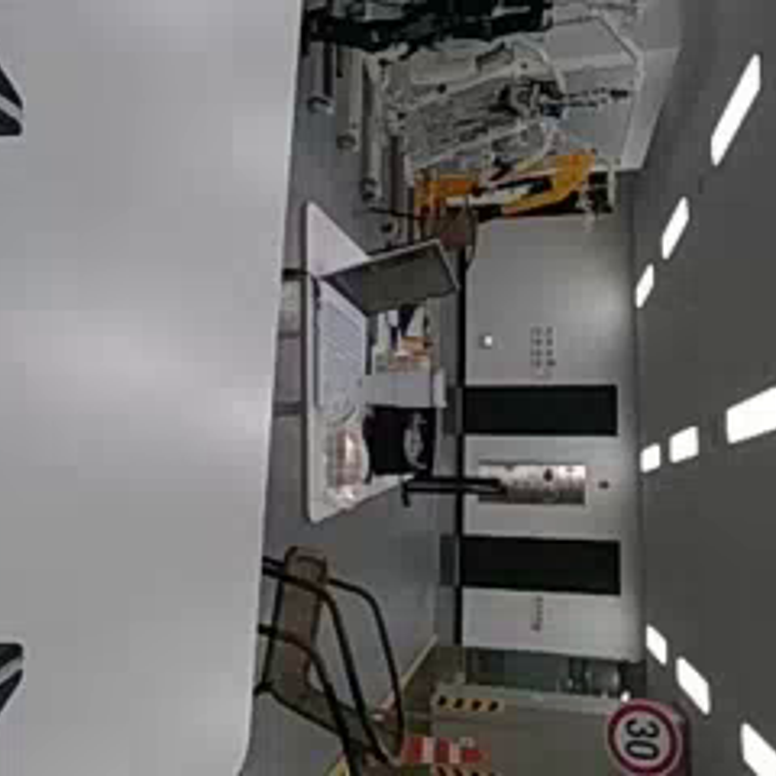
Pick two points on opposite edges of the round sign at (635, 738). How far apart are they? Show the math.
True span ≈ 43.3 cm
Edge pixels: (609, 738), (680, 738)
Apparent span = 680 - 609 = 71 px
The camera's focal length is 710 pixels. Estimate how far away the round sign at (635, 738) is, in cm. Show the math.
Depth = focal length · true span / apparent span = 710 · 43.3 / 71 = 433.0 cm
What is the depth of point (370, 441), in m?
1.705
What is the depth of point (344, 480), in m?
1.374
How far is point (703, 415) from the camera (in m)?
6.439
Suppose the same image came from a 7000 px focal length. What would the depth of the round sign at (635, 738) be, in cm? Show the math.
Depth = focal length · true span / apparent span = 7000 · 43.3 / 71 = 4269.0 cm
